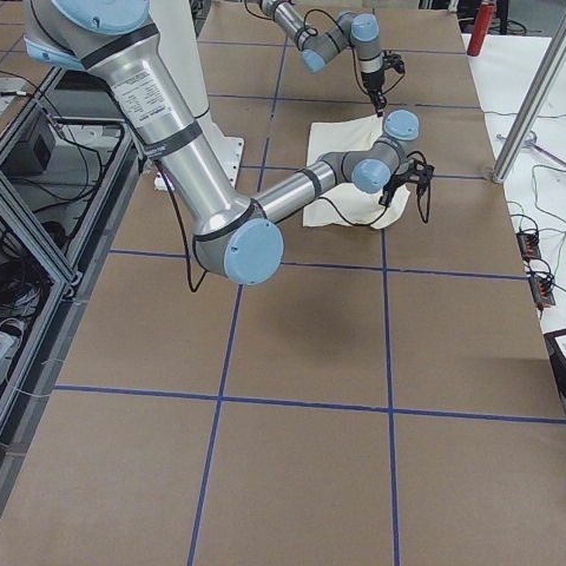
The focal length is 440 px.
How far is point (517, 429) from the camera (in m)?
0.979
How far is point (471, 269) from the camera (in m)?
1.234
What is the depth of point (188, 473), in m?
0.927
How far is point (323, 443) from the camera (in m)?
0.961
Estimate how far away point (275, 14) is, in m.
1.476
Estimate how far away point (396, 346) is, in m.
1.097
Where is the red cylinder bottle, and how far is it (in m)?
(485, 18), 1.963 m
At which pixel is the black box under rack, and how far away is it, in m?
(30, 156), 2.407 m
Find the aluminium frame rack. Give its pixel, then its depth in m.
(39, 181), 2.453 m
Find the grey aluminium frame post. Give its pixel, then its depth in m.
(537, 101), 1.186 m
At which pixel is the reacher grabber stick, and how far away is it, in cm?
(532, 142), 168.7 cm
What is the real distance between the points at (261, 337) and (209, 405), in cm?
20.5
